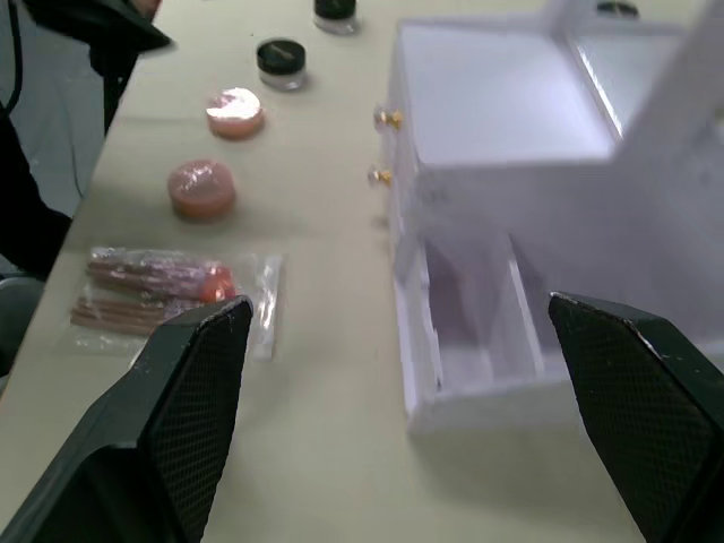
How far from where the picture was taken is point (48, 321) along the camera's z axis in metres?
0.312

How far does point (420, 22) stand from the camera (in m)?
0.338

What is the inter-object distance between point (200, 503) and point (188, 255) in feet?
1.005

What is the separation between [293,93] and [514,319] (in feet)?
1.139

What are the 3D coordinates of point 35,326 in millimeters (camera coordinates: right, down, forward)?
(-233, 41, 309)

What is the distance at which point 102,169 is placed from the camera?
398 millimetres

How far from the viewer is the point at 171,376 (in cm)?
6.4

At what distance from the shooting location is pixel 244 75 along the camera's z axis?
487mm

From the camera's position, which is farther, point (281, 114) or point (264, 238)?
point (281, 114)

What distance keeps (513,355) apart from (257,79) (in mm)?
398

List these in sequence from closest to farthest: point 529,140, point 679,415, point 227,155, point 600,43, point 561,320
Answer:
point 679,415
point 561,320
point 529,140
point 600,43
point 227,155

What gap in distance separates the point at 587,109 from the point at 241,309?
0.276m

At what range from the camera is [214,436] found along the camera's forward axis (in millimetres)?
75

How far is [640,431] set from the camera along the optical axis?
70 mm

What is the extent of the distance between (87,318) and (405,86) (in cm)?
27.4

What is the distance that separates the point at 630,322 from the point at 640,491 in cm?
2.7

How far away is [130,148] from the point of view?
415mm

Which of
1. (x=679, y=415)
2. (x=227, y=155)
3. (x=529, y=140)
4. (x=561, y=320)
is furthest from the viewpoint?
(x=227, y=155)

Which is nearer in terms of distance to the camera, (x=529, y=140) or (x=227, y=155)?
(x=529, y=140)

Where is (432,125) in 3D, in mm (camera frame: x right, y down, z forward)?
(41, -87, 268)

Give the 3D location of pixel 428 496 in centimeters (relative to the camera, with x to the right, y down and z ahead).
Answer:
(3.8, 13.6, 26.3)

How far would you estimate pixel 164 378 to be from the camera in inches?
2.50

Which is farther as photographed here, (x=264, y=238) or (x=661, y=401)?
(x=264, y=238)
